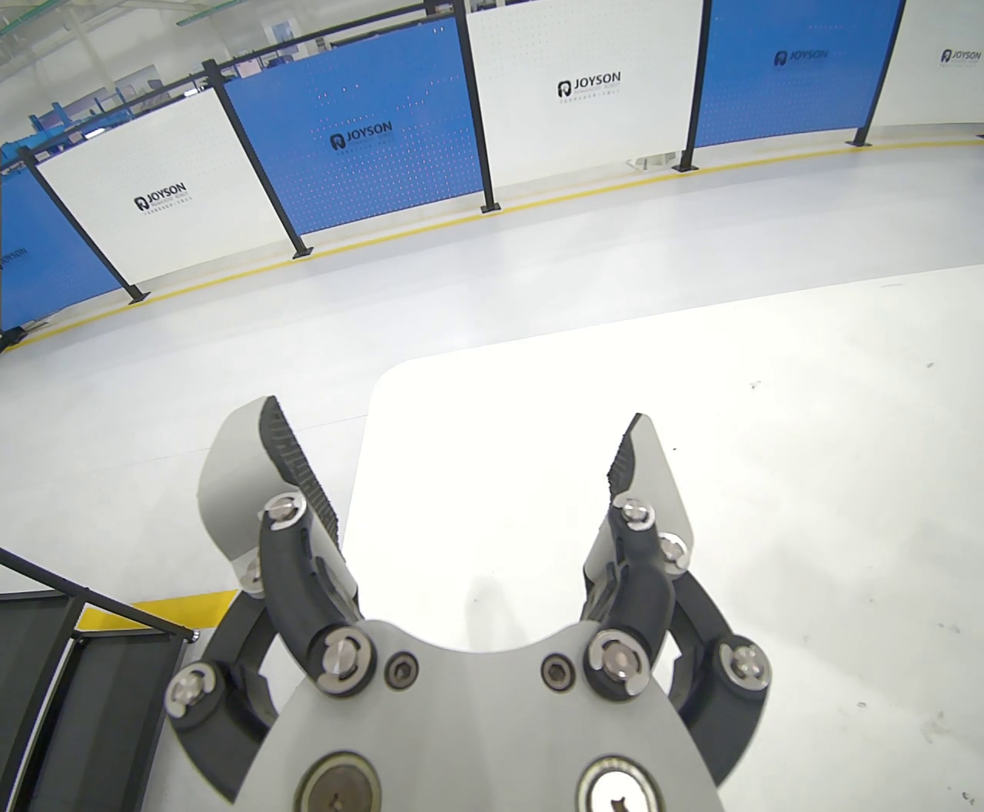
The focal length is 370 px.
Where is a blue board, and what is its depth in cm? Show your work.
Location: (364, 128)
Endpoints: (257, 155), (468, 102)
Span in the image = √((468 - 257)² + (155 - 102)²) = 218 px
Actual span ≈ 127.9 cm
Depth = focal length · actual span / span in the image = 370 · 127.9 / 218 = 217.1 cm
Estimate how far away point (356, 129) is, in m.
2.077
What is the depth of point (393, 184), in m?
2.310
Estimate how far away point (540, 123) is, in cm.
216.7
